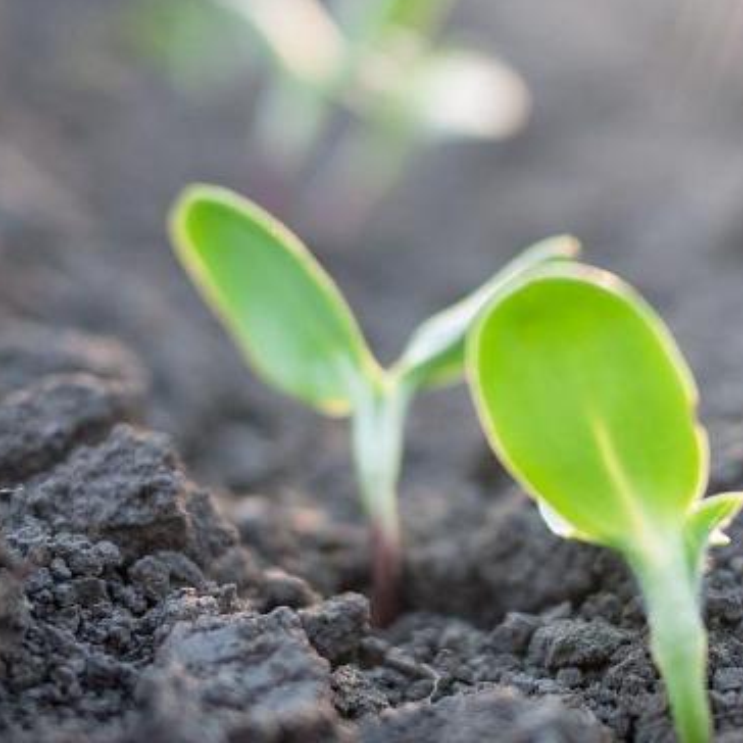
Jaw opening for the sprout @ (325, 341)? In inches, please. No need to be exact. 2 in, roughly.
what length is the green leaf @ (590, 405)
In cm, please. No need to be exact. I'd put the green leaf @ (590, 405) at 3 cm.
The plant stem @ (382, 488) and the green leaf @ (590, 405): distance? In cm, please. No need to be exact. It's about 5 cm.
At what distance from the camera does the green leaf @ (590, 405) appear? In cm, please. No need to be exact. Somewhere near 19 cm.
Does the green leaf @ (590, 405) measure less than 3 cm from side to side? Yes.
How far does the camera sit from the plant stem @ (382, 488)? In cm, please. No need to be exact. Roughly 23 cm.
